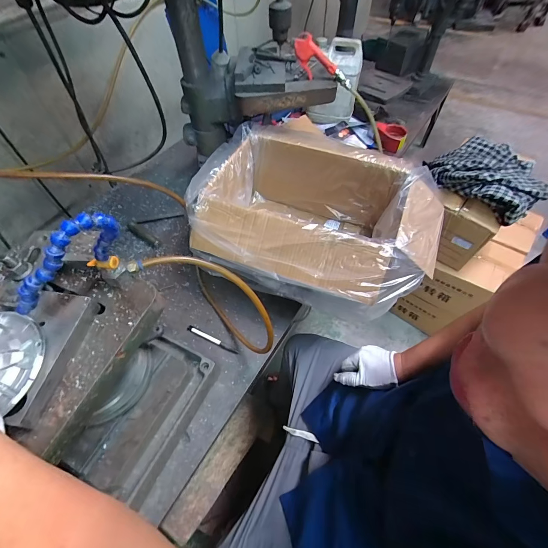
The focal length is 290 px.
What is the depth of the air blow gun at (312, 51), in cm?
75.6
